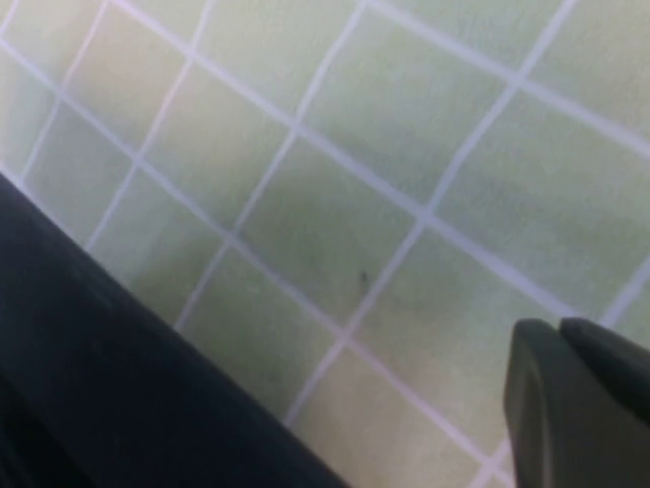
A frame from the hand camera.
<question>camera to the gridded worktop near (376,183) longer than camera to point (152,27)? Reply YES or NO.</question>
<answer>NO</answer>
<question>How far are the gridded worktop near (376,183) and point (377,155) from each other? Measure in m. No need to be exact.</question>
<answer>0.01 metres</answer>
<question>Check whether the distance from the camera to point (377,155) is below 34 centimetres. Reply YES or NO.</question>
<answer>YES</answer>
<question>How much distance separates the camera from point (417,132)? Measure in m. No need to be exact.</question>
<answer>0.19 metres</answer>
